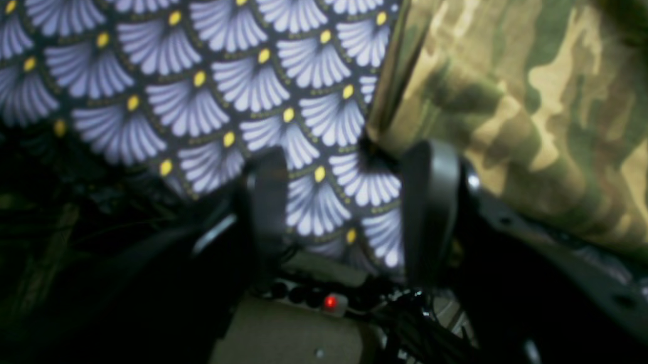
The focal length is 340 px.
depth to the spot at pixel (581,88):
0.158 m
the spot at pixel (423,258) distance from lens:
0.090 m
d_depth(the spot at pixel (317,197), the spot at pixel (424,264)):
0.053 m
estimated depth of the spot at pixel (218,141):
0.143 m
